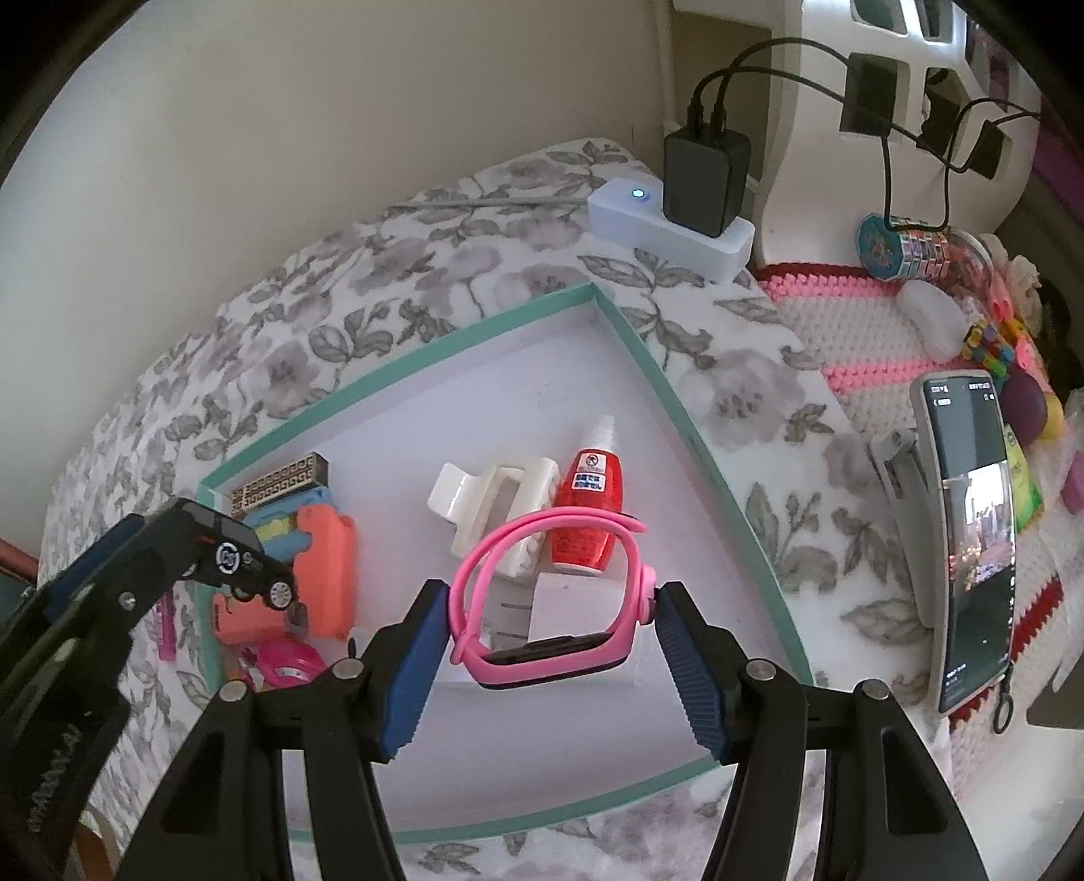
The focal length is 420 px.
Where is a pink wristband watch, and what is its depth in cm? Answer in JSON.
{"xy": [562, 656], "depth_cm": 10.7}
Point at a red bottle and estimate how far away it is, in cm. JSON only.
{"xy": [593, 481], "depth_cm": 17.6}
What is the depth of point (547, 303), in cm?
21.3
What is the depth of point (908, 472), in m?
0.17
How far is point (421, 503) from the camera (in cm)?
20.8
